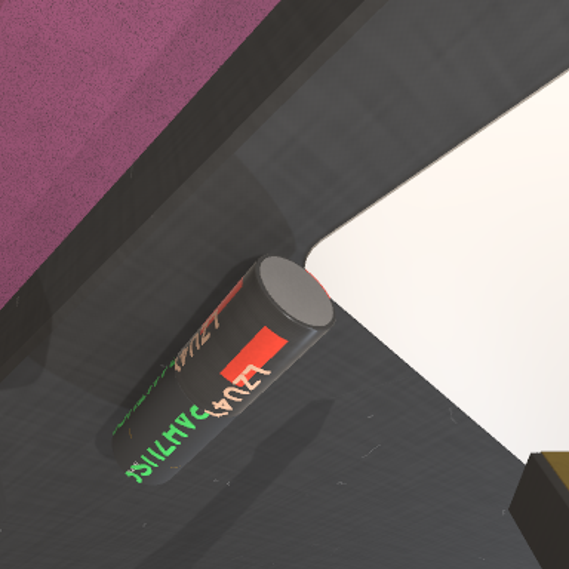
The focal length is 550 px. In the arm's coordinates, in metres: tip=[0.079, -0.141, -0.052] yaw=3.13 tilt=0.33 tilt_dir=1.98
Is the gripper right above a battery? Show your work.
Battery: pixel (224, 368)
Where the gripper would land: (239, 368)
Offset right in the image ≈ -0.003 m
Offset up in the image ≈ -0.001 m
Image right, in the arm's axes = (cos(yaw), sin(yaw)) = (cos(3.13), sin(3.13)) = (-1.000, 0.012)
Image up, in the arm's axes = (-sin(yaw), cos(yaw)) = (-0.012, -1.000)
Move = offset right × image right + offset up × image up = -0.003 × (-1.000, 0.012) + (-0.001) × (-0.012, -1.000) = (0.003, 0.001) m
Goal = tip + move = (0.079, -0.141) + (0.003, 0.001) = (0.082, -0.140) m
Distance to move = √(0.003² + 0.001²) = 0.003 m
Lined up (within 0.02 m)? 0.003 < 0.02, so yes
